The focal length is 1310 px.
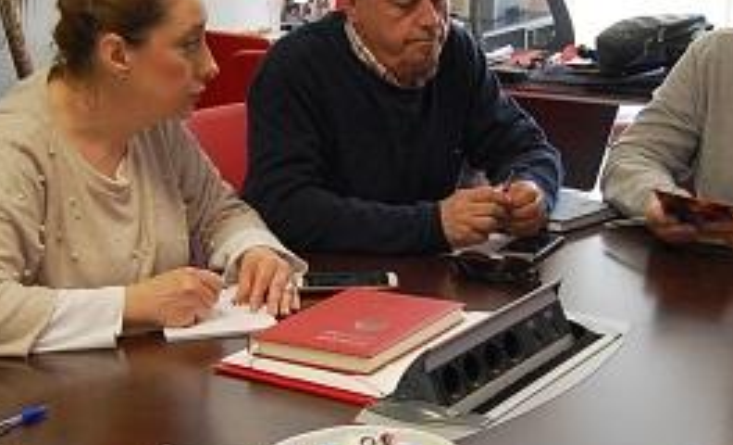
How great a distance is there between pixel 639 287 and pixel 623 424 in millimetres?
607

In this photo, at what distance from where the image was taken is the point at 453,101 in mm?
2781

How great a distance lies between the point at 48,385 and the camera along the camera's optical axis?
5.62ft

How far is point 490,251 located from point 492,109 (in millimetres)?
657

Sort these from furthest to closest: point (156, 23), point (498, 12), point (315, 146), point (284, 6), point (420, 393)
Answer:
point (284, 6) > point (498, 12) > point (315, 146) > point (156, 23) > point (420, 393)

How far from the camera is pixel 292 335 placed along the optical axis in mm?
1780

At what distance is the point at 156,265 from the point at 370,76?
69 cm

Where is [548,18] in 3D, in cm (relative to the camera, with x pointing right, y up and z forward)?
(64, 72, 464)

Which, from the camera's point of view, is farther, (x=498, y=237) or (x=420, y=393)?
(x=498, y=237)

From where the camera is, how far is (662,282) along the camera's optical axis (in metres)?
2.19

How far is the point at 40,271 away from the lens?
2.03 m

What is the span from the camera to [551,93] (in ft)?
12.1

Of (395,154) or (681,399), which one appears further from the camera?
(395,154)

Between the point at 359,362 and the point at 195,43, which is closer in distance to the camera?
the point at 359,362

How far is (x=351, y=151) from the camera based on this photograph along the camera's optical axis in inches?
104

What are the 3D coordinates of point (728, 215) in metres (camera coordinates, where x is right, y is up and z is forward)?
(0.65, 0.01, 2.32)

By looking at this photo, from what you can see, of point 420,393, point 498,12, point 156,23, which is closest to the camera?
point 420,393

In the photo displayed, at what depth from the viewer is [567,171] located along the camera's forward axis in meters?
3.38

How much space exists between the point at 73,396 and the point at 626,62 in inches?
93.9

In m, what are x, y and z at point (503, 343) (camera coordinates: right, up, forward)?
(0.18, -0.16, 1.75)

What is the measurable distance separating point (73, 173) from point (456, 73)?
3.30ft

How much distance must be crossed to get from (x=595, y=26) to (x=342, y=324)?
426 cm

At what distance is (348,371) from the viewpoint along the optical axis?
173cm
